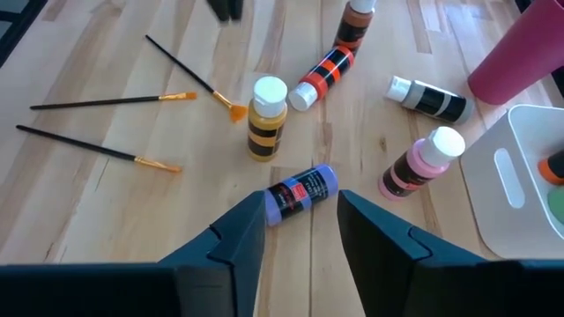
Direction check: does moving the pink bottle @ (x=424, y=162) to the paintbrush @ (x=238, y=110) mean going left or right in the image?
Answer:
Left
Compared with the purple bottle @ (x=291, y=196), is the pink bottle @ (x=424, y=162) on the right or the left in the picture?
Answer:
Right
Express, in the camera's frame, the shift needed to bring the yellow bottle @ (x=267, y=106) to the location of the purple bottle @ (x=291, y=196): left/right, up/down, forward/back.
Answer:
Right 2.0 centimetres; down 7.6 centimetres; forward 3.1 centimetres
